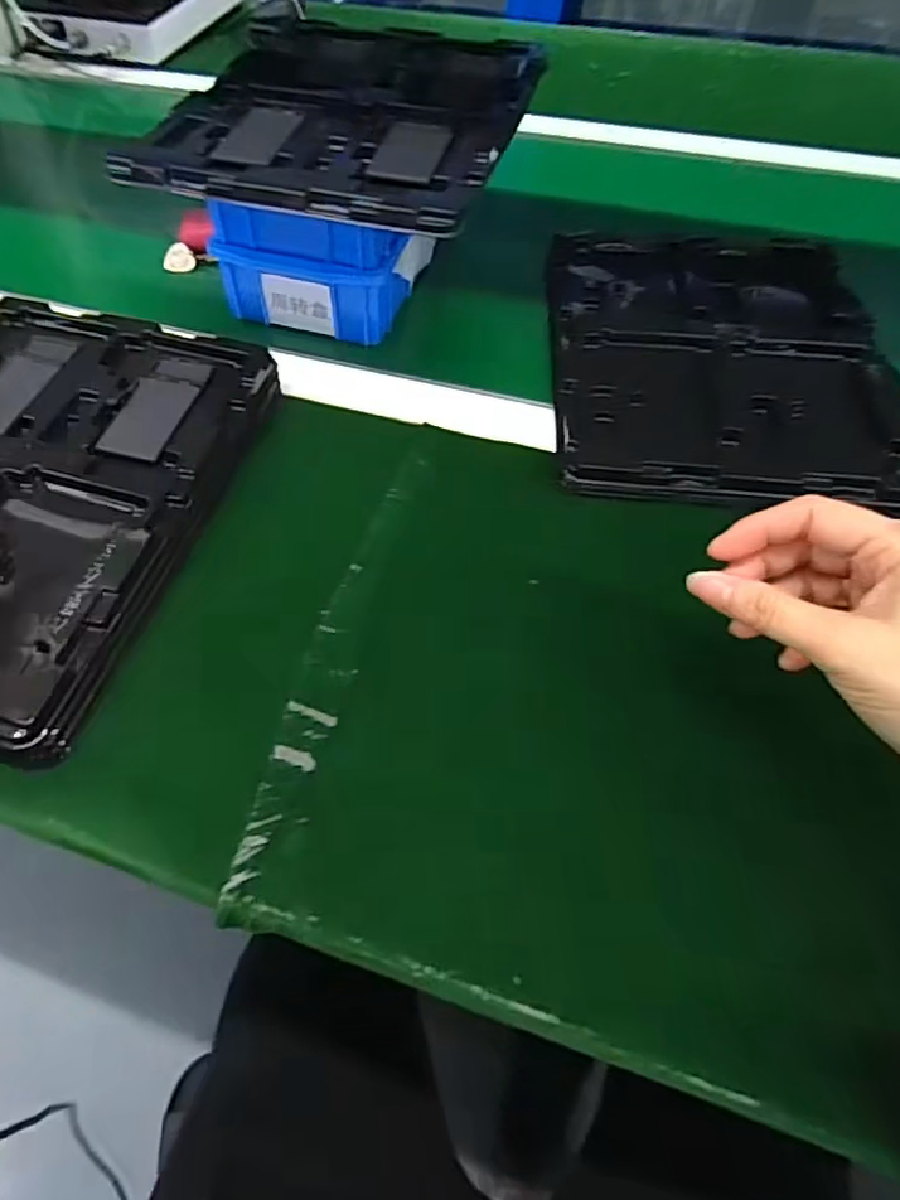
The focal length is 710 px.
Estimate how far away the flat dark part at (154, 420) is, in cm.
42.3
